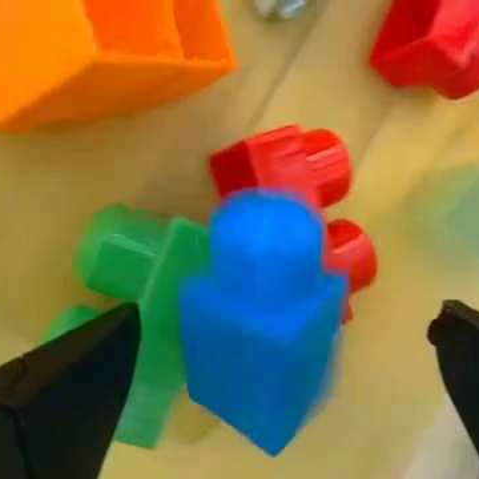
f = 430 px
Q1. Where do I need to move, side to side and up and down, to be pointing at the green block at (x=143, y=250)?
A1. 4 centimetres to the left and 1 centimetre up

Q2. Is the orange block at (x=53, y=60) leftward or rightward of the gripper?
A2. Left

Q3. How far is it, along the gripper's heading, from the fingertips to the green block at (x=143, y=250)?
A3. 1 centimetre

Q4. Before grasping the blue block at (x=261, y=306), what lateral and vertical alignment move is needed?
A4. 1 centimetre to the left and 1 centimetre up

